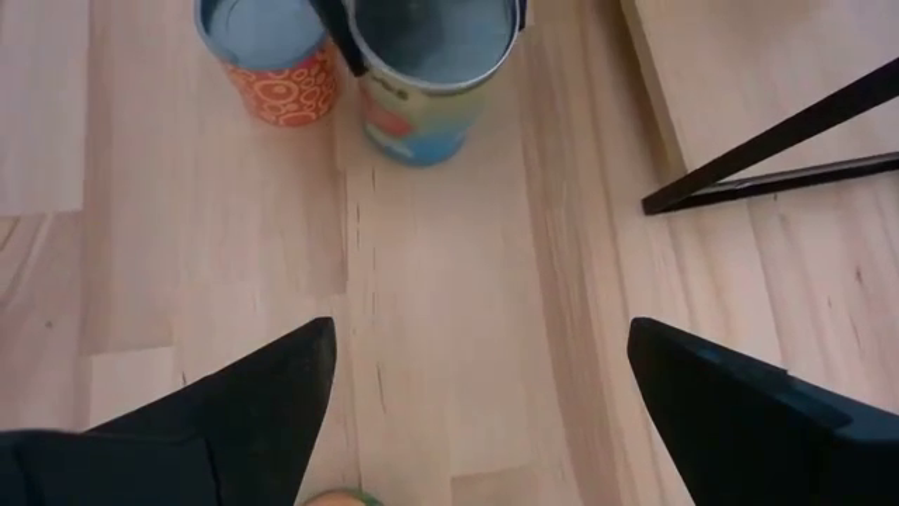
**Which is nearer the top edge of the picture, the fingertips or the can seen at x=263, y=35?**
the can seen at x=263, y=35

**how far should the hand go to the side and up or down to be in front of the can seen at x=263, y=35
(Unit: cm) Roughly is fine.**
left by 10 / up by 8

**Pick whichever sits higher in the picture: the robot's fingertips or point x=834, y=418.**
the robot's fingertips

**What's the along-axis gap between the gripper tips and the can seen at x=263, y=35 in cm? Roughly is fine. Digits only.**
15

